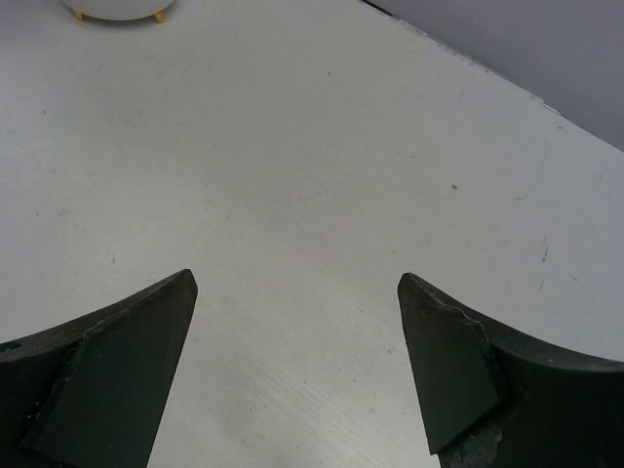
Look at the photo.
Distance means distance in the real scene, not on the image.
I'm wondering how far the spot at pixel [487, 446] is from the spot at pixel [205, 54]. 48.7 centimeters
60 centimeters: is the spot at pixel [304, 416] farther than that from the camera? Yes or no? no
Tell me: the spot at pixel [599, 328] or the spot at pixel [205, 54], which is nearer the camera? the spot at pixel [599, 328]
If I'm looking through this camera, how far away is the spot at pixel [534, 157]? 45.0 centimeters
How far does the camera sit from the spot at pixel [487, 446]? 7.9 centimeters
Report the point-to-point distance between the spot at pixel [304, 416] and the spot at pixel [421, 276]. 15.8 centimeters
